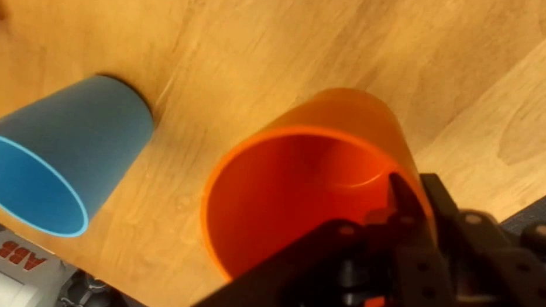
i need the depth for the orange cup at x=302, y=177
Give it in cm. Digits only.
22.3
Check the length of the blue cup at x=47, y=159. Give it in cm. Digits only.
9.8
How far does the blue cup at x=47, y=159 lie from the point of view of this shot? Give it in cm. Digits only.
21.6
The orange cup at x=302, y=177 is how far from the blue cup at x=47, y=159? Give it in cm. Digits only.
12.8
